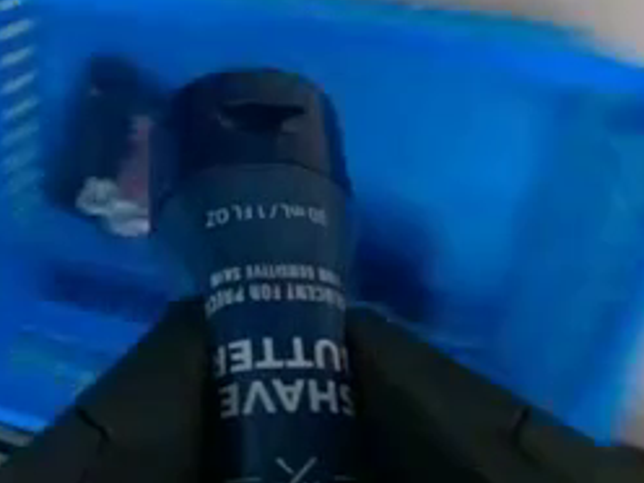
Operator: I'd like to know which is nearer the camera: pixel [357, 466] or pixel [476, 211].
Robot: pixel [357, 466]
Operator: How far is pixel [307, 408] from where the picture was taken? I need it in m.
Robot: Roughly 0.082 m from the viewpoint.
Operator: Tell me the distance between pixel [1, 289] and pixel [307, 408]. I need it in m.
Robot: That's roughly 0.145 m.
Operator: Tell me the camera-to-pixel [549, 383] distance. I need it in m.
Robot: The depth is 0.183 m.
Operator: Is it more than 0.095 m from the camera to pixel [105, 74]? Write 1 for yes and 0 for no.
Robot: 1
